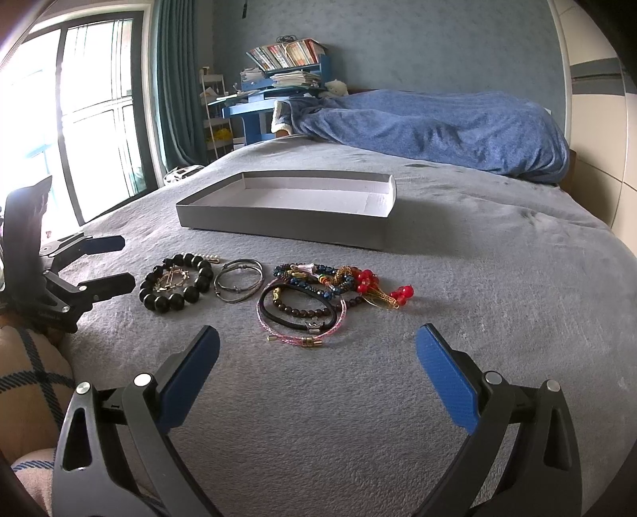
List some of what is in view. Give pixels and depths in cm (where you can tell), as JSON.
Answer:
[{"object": "shallow grey box", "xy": [279, 223], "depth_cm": 26.6}, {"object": "window", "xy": [80, 119]}, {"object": "rumpled blue blanket", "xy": [438, 127], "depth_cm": 80.7}, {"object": "plaid sleeve", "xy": [28, 378]}, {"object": "black bead bracelet", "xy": [175, 302]}]

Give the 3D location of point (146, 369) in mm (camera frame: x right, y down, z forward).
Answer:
(-116, 75, 127)

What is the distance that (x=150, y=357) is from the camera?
136mm

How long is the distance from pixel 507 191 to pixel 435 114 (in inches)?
24.48

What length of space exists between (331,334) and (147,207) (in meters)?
0.479

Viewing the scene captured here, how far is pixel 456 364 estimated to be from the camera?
7.1 centimetres

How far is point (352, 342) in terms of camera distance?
0.152 m

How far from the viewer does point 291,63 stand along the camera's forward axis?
1.396m

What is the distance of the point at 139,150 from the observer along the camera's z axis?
1.568m

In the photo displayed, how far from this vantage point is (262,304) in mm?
181

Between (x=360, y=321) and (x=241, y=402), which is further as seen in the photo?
(x=360, y=321)

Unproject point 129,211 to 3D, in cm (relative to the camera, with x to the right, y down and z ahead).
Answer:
(-39.8, -10.6, 40.5)

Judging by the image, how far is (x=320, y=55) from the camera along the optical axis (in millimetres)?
1325

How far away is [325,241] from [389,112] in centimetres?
108.6

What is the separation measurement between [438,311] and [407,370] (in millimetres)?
63

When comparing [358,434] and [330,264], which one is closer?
[358,434]

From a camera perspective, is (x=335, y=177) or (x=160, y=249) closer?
(x=160, y=249)

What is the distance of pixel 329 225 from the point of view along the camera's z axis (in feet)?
0.815
